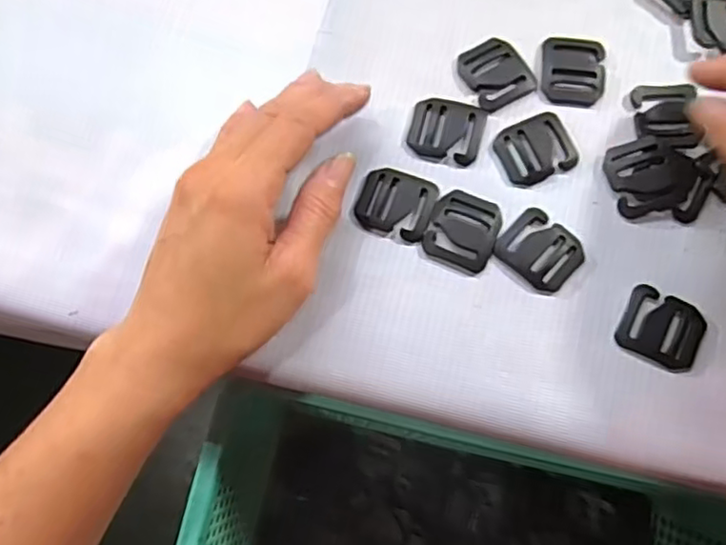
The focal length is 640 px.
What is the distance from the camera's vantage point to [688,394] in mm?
275

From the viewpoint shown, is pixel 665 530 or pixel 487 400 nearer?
pixel 487 400

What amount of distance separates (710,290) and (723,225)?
32 mm

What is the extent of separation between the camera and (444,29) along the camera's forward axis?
0.326 m

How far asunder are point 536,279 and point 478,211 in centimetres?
4.1

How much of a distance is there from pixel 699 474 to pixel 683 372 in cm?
4.2

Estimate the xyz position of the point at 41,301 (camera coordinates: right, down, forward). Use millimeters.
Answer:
(-148, 13, 295)

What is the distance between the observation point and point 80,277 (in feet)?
0.976

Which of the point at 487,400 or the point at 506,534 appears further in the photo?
the point at 506,534

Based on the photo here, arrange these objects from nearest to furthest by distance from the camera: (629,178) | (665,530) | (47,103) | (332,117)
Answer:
(332,117), (629,178), (47,103), (665,530)

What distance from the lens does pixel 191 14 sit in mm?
341

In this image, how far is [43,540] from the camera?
0.773 ft

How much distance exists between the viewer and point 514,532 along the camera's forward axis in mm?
402

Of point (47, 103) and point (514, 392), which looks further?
point (47, 103)

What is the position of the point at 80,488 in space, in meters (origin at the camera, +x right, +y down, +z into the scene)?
(-0.104, 0.080, 0.236)

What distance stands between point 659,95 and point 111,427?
0.283 metres

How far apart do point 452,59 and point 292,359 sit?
0.168 meters

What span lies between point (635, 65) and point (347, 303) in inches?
7.29

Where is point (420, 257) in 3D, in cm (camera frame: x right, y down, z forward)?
(2.6, -0.7, 29.4)

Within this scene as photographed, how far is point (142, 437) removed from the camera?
0.245 metres

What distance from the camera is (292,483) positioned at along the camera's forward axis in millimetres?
417

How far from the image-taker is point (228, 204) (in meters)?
0.240

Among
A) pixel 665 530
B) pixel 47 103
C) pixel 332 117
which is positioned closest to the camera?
pixel 332 117
